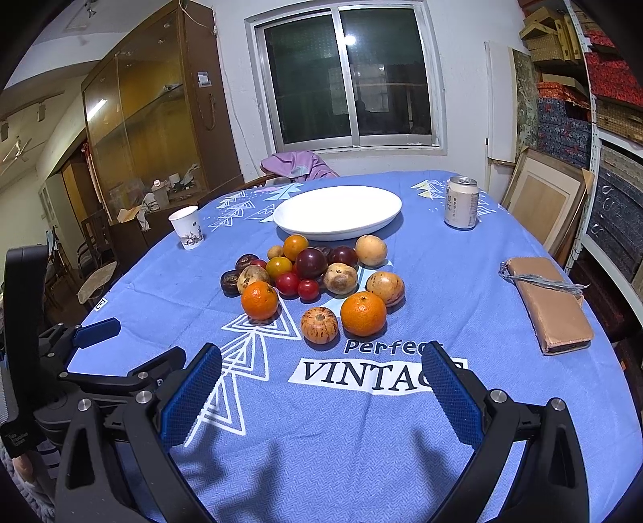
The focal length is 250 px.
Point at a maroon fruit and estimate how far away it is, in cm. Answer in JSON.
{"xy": [311, 260], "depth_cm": 30.2}
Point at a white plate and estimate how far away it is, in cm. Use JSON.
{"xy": [347, 211], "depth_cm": 51.9}
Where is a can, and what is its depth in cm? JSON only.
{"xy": [463, 191], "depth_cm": 36.7}
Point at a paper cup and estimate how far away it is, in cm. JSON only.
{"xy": [184, 220], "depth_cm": 46.7}
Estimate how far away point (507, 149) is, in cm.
110.5
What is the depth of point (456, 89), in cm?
101.4
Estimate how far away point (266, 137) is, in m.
1.463
